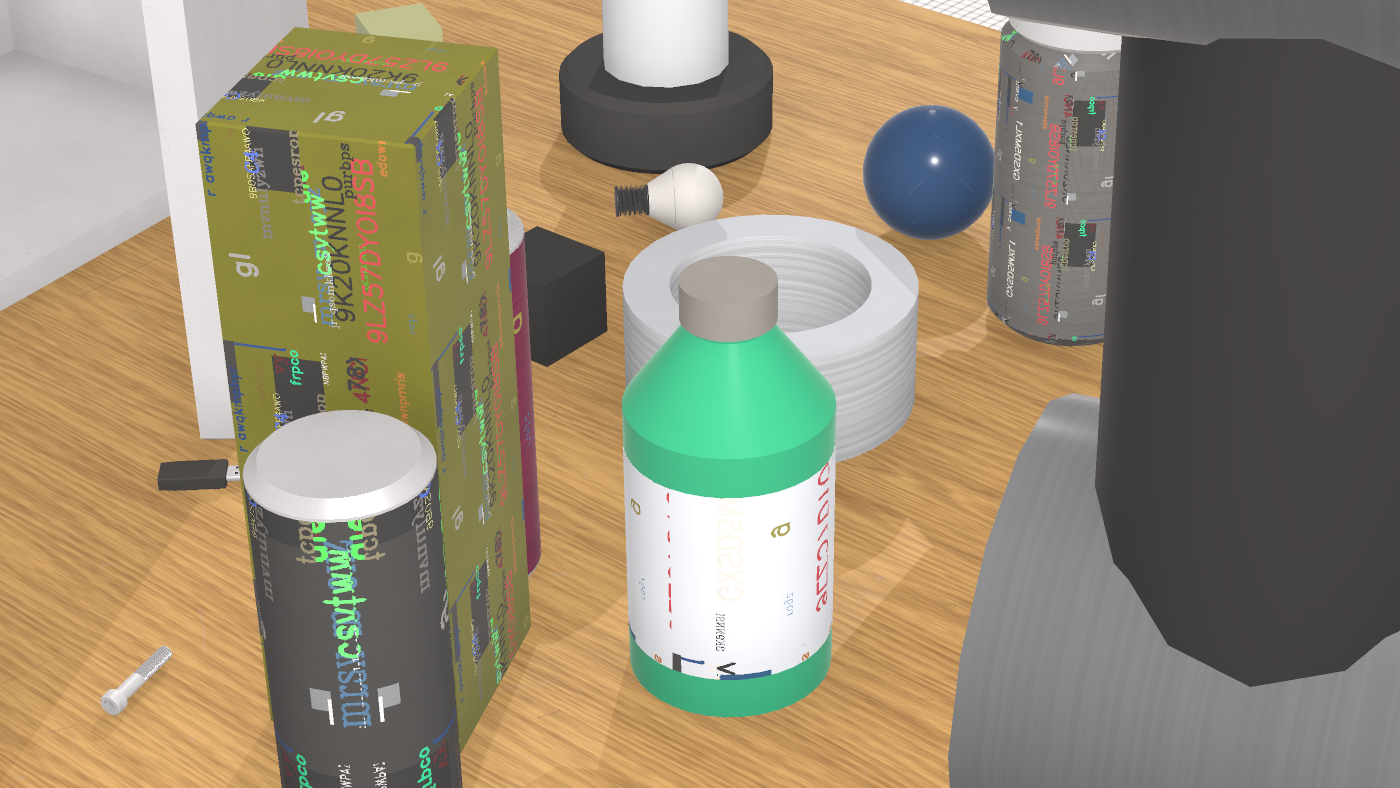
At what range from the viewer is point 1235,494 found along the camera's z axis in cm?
49.9

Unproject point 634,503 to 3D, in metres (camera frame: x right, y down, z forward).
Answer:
(-0.020, 0.034, 0.789)

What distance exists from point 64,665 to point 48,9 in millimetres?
470

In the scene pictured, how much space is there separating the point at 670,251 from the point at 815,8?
0.360m

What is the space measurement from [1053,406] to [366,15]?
0.709 meters

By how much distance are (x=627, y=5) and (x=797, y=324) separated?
0.198 meters

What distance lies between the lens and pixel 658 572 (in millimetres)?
791

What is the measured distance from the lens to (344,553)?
683 mm

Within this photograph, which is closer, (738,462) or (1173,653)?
(1173,653)

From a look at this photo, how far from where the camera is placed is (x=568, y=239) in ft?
3.320

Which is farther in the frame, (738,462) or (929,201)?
(929,201)

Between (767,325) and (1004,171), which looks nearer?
(767,325)

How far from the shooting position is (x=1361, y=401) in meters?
0.479

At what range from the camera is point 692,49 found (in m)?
1.130

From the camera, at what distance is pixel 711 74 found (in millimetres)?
1144

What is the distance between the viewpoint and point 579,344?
1.010 m

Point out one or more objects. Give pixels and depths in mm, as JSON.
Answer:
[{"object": "bottle", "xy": [729, 503], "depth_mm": 768}, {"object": "box", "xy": [381, 289], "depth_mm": 713}]

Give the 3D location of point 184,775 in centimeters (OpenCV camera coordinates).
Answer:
(-16.0, 11.8, 78.9)
